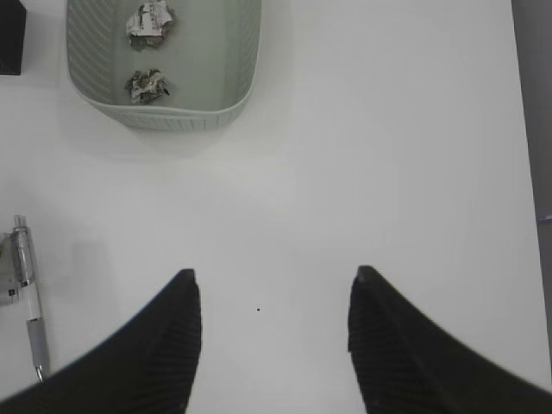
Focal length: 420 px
Under 100 cm from the camera, the point at (334, 33)?
Answer:
yes
Can you estimate how far the point at (63, 92) is from the point at (22, 341)? In centimetres, please.
Answer:
24
the depth at the point at (311, 204)? In centimetres, please.
Answer:
43
What is the depth value of the point at (260, 90)? In centimetres, please.
Answer:
45
